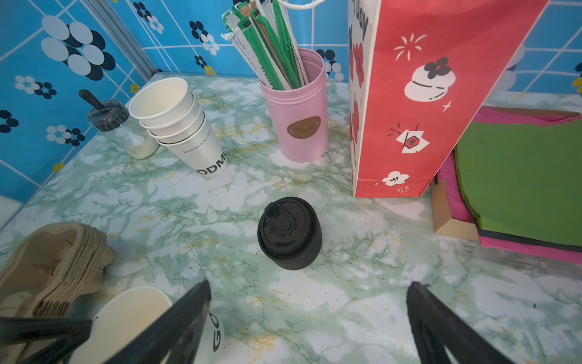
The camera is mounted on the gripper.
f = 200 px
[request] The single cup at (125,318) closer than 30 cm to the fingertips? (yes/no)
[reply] Yes.
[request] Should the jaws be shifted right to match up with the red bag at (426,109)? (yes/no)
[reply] Yes.
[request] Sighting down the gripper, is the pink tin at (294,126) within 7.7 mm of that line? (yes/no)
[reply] No.
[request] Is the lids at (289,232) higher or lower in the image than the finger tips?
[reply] The lids at (289,232) is higher in the image.
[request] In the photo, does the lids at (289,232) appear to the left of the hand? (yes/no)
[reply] Yes.
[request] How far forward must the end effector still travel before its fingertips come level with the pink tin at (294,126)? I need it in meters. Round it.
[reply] Around 0.27 m to go.
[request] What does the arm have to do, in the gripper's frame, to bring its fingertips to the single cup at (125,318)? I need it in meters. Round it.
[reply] The gripper should go 0.17 m left, 0.11 m down and 0.05 m forward.
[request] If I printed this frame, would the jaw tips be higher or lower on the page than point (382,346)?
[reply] The jaw tips are higher in the frame.
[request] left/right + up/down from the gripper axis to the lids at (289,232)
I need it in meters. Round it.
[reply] To center the lids at (289,232) on the tool axis, the gripper moves 0.02 m left and 0.10 m down.
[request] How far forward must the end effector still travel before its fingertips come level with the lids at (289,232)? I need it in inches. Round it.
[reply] Around 6 in to go.
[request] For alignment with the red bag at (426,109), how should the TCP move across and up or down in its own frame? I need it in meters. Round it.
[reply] To center the red bag at (426,109) on the tool axis, the gripper moves 0.12 m right and 0.05 m up.
